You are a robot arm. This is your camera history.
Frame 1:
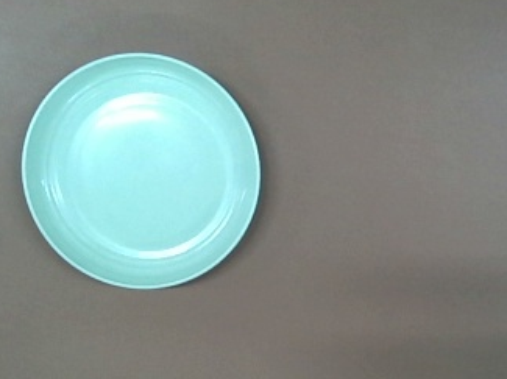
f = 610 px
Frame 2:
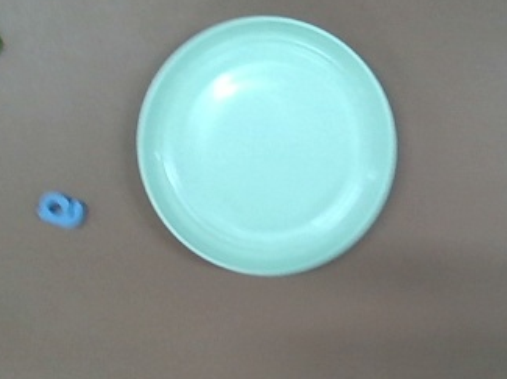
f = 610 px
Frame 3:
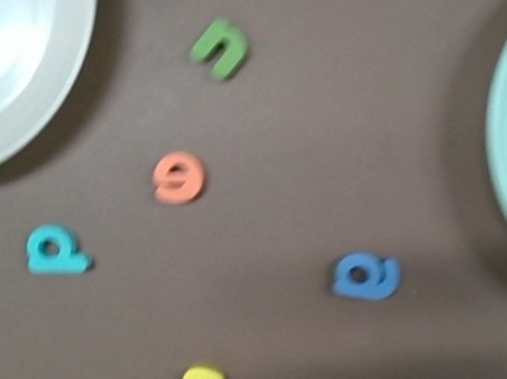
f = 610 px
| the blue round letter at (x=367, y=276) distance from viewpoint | 12.9 inches |
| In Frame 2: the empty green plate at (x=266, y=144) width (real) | 8.0 inches |
